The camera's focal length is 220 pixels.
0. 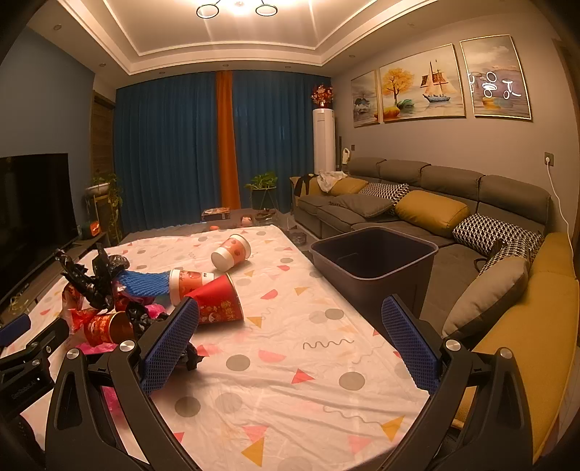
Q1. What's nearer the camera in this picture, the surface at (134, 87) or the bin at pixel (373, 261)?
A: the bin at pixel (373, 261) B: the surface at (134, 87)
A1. A

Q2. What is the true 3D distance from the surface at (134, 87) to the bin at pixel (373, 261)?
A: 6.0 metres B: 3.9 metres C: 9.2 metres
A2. B

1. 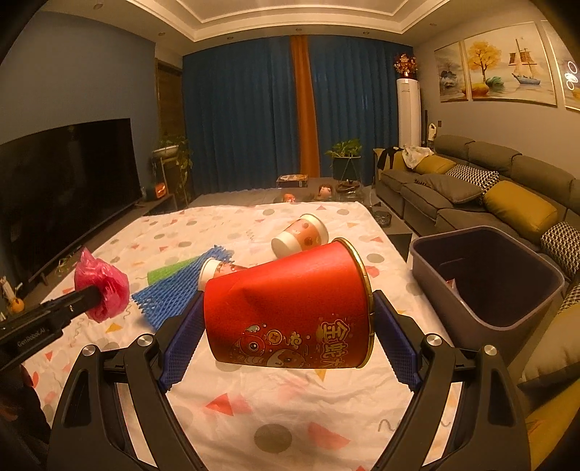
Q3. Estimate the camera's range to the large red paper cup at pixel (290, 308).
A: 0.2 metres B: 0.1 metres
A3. B

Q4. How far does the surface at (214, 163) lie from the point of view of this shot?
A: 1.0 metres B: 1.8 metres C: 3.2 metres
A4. C

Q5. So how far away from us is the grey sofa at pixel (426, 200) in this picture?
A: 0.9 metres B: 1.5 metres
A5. B

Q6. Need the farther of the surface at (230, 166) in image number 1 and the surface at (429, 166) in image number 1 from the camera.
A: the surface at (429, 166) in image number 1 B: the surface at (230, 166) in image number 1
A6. B

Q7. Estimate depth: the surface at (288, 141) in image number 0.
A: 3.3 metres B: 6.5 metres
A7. A

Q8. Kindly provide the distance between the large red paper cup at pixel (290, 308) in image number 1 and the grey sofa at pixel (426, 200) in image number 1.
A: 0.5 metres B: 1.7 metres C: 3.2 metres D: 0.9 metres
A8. B

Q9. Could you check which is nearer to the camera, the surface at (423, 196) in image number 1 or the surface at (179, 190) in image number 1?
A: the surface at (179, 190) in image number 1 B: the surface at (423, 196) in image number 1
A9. B

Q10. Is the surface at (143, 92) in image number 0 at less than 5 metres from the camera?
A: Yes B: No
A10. A

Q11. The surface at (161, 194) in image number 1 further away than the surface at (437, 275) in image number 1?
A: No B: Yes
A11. B

